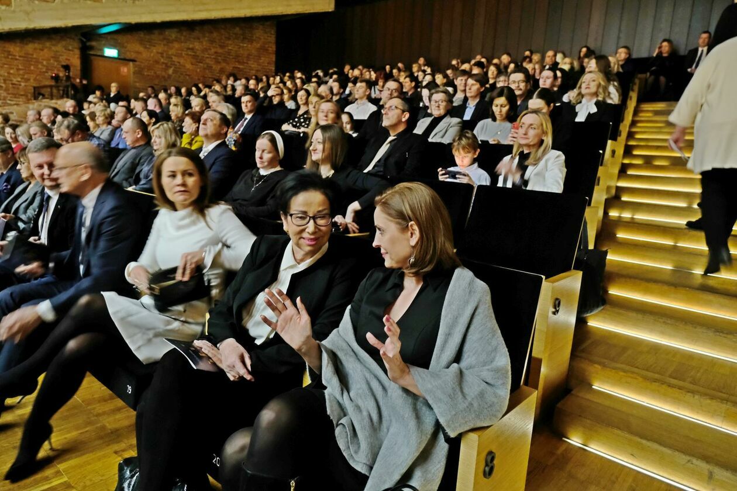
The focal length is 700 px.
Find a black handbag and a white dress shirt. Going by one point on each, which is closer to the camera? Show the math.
Black handbag: at (592, 282), depth ≈ 291.9 cm
White dress shirt: at (86, 218), depth ≈ 264.3 cm
Depths: 264.3 < 291.9
Answer: white dress shirt
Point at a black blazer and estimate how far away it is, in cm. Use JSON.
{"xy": [305, 284], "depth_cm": 216.1}
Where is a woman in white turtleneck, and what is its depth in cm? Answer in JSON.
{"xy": [182, 249], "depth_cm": 248.7}
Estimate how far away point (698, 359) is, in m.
2.611
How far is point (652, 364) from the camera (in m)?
2.600
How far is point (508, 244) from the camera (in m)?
2.612
